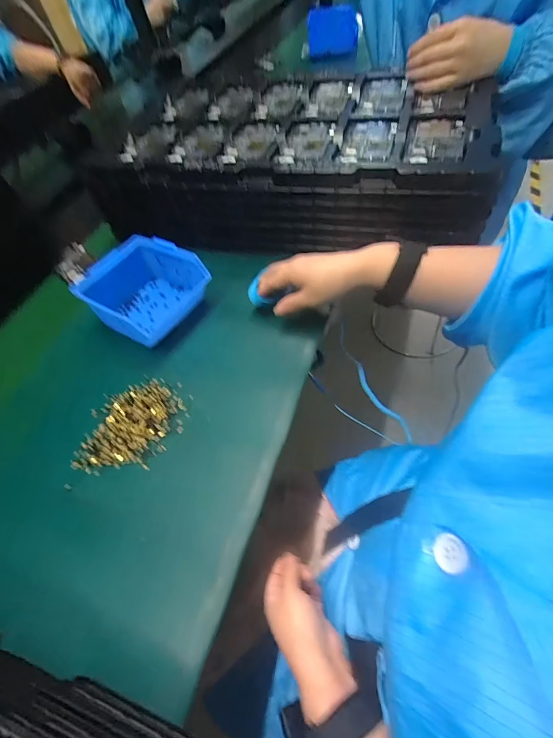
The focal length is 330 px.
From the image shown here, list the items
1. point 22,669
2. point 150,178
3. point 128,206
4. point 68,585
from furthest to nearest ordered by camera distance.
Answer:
point 128,206, point 150,178, point 68,585, point 22,669

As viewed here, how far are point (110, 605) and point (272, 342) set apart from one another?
12.31 inches

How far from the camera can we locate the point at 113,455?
0.355m

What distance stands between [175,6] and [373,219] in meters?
1.606

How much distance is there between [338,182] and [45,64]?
126.4cm

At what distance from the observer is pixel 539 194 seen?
66.37 inches

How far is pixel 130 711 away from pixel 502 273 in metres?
0.452

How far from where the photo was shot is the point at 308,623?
273 mm

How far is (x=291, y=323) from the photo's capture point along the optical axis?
426mm

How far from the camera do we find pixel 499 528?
0.515 feet

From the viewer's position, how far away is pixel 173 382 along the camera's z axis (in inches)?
16.03

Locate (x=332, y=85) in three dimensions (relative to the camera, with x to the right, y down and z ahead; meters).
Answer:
(0.090, -0.438, 0.575)

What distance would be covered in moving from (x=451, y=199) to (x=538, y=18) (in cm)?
34.8

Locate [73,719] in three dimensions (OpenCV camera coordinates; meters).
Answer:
(-0.127, 0.220, 0.189)

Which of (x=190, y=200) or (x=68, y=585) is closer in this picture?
(x=68, y=585)

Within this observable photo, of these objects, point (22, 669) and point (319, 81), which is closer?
point (22, 669)

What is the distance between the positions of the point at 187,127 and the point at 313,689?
2.358 feet

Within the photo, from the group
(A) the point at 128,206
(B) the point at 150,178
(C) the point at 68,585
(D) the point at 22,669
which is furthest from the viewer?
(A) the point at 128,206

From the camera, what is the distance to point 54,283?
1.921 ft

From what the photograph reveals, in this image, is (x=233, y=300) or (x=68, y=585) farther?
(x=233, y=300)

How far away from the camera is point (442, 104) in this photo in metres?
0.506

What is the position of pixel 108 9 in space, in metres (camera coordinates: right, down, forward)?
(-0.600, -1.273, 1.380)

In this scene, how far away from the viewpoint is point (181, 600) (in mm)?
268
